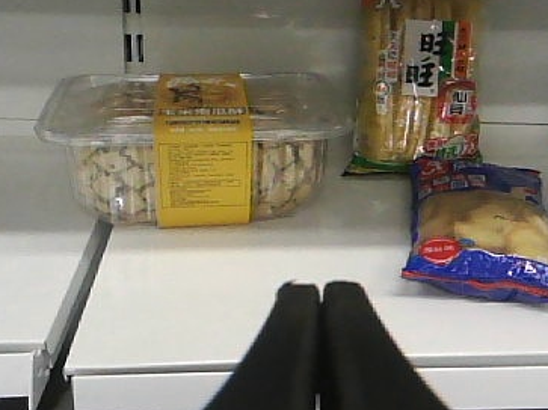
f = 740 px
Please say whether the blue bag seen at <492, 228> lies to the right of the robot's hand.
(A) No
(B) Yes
(B)
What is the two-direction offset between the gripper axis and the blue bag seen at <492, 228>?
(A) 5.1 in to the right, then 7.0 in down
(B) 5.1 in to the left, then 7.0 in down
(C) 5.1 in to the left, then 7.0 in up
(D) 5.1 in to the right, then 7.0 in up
(A)
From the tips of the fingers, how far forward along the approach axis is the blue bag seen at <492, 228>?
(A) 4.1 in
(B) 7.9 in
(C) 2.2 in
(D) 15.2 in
(D)
